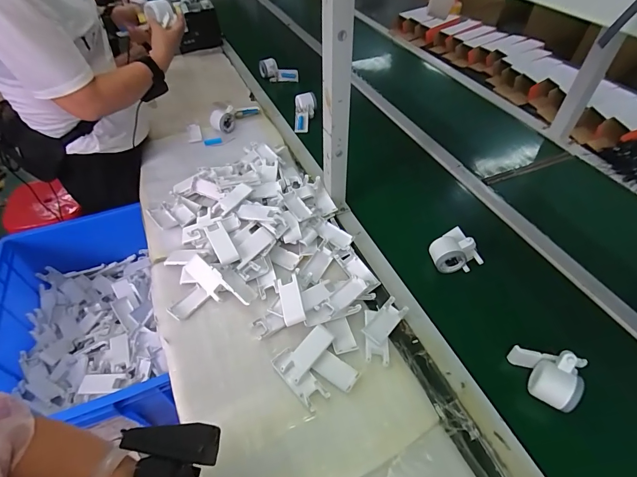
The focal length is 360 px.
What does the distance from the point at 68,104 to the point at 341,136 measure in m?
0.559

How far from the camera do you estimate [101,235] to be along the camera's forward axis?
3.088 feet

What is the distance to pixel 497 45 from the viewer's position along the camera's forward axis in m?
1.387

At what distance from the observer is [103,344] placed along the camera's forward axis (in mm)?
789

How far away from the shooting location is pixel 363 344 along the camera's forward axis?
0.594m

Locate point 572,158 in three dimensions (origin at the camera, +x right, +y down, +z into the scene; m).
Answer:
(0.663, -0.210, 0.955)

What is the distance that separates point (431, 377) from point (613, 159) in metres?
0.805

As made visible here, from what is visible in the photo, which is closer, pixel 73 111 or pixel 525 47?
pixel 73 111

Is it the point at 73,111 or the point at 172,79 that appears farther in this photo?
the point at 172,79

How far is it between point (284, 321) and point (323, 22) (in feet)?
1.653

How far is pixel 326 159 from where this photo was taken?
780mm

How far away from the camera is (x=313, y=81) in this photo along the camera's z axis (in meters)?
1.423

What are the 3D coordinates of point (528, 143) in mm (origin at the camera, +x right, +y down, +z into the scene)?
(637, -289, 1107)

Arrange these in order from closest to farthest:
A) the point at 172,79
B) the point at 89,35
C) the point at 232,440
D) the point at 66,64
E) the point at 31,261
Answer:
the point at 232,440, the point at 66,64, the point at 89,35, the point at 31,261, the point at 172,79

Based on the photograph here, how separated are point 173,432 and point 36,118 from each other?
0.846 metres

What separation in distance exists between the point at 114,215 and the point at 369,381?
76.3cm

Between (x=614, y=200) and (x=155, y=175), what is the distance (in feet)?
3.743

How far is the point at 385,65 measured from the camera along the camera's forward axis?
169.0cm

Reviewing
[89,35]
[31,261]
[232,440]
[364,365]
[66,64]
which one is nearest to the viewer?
[232,440]

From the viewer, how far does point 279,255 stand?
73.9 cm

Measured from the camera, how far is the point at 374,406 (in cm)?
53.6

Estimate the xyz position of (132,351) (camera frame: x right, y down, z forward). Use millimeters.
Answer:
(-403, 244, 762)
